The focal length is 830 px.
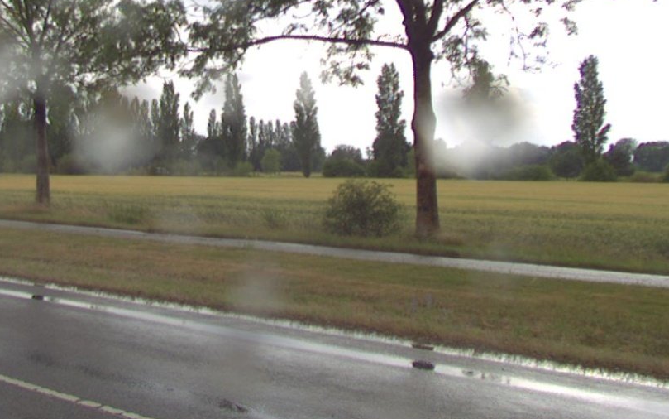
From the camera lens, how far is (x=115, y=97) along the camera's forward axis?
27.3 meters

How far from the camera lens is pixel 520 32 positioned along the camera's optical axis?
20.2m

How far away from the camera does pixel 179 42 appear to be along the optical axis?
62.1 feet

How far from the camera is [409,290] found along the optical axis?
11.3 meters

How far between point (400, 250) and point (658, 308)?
748 cm

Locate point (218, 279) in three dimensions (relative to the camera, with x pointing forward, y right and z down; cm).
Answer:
(1207, -169, 99)

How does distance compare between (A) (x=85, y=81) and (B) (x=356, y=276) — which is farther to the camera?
(A) (x=85, y=81)

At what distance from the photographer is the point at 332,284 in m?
11.6

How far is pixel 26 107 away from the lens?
28324mm

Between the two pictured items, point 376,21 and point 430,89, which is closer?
point 430,89

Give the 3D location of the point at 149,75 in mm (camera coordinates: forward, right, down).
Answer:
(18515, -4252, -2988)

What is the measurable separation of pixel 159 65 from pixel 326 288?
9.35m

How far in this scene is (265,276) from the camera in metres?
12.4

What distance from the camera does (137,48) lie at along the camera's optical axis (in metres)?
20.5

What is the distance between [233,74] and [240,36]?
73.4 inches

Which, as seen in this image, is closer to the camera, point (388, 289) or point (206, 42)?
point (388, 289)

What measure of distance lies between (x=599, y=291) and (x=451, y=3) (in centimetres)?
1045

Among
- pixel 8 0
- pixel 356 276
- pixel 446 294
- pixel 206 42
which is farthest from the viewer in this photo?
pixel 8 0

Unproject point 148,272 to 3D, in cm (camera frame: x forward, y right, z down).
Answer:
(1263, -288, 97)

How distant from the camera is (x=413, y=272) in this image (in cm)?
1305

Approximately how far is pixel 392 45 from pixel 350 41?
97 centimetres

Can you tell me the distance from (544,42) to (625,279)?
27.4ft

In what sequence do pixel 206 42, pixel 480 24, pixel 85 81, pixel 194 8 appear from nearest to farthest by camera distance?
pixel 194 8 → pixel 206 42 → pixel 480 24 → pixel 85 81
